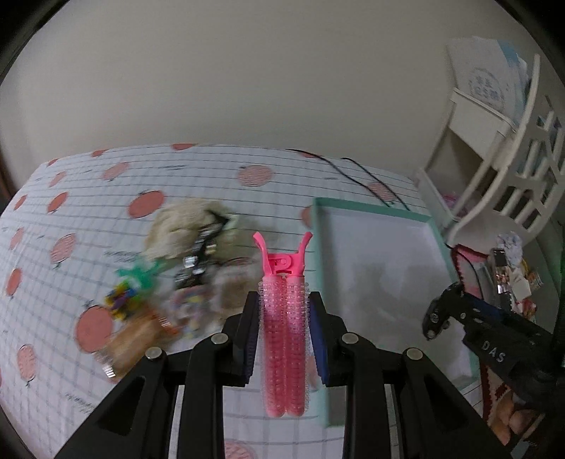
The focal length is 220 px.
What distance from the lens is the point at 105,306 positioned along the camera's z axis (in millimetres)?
206

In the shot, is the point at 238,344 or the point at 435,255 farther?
the point at 435,255

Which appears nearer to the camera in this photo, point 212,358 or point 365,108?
point 212,358

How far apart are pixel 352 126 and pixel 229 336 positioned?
0.556 meters

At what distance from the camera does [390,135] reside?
0.482 m

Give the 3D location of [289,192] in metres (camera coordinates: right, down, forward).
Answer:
(0.012, -0.091, 0.381)

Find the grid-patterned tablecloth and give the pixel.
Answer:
(88,198)

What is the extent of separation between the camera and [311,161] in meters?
0.458

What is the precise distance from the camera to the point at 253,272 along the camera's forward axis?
23.8 centimetres

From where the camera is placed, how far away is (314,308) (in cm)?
9.8

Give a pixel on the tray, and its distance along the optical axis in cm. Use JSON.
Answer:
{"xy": [317, 219], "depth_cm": 32.9}

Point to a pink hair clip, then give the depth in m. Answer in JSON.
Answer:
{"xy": [284, 332], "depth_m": 0.106}

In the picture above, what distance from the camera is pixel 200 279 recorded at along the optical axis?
0.733ft

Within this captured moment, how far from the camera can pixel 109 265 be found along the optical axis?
24.3cm

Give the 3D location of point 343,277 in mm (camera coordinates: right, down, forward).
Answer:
(80, 46, 280)

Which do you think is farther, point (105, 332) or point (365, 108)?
point (365, 108)

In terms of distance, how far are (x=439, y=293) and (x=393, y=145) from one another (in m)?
0.422

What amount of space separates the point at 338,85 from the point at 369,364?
1.765ft

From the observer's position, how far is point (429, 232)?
343mm

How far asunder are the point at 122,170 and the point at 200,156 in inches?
7.82
